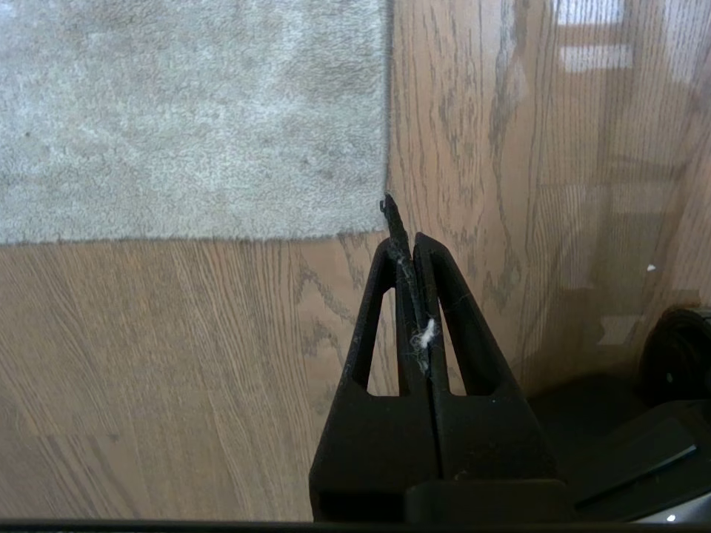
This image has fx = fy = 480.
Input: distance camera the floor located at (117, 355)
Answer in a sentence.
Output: The distance from the camera to the floor located at (117, 355) is 58.9 centimetres.
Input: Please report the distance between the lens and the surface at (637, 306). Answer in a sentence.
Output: The camera sees the surface at (637, 306) at a depth of 52.8 centimetres.
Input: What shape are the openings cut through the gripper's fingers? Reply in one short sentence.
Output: They are narrow, roughly triangular slots that taper toward the fingertips.
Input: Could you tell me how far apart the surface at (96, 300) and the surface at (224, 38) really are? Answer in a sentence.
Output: The actual distance between the surface at (96, 300) and the surface at (224, 38) is close to 32.8 centimetres.
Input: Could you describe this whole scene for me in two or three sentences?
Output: The camera looks down past a black gripper at a brown wooden surface with visible grain. A pale, fuzzy rug or mat covers the upper left, and the gripper's tips are near its corner. Light reflects off the glossy wood on the right, and a dark object sits at the lower right edge.
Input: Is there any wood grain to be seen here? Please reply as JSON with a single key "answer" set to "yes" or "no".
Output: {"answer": "yes"}
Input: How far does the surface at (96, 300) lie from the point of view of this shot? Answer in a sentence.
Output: The distance from the camera to the surface at (96, 300) is 55.5 centimetres.
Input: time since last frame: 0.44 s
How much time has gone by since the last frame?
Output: 0.44 s
